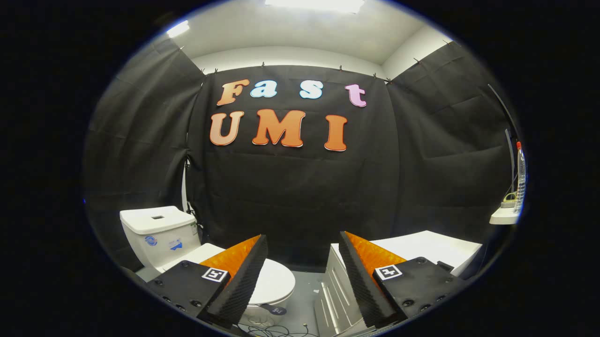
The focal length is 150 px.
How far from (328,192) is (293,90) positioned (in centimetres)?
101.5

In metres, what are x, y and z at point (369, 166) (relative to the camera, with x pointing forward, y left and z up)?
(1.166, -0.522, 0.073)

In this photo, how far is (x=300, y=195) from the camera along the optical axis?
3.730 feet

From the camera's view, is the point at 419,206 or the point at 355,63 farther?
the point at 355,63

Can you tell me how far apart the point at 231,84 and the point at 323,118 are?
38.53 inches

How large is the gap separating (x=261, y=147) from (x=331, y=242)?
3.434 feet

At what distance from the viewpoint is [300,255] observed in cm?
117.6

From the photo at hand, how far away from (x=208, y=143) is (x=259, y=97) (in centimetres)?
64.1

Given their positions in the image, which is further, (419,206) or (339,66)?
(339,66)

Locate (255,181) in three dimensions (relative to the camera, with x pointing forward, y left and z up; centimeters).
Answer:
(113.2, 38.0, -6.2)

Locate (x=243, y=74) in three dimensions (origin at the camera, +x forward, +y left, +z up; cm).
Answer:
(111.3, 61.4, 114.5)

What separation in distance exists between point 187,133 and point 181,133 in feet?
0.294

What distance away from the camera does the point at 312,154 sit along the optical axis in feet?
3.688

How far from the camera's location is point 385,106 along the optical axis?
1.204 m

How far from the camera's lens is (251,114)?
110.3 centimetres

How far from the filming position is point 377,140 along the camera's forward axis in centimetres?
118.0

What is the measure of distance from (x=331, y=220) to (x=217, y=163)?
107.7cm

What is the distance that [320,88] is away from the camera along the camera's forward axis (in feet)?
3.754

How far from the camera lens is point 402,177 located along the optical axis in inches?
46.53

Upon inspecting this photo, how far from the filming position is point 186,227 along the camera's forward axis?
0.523m
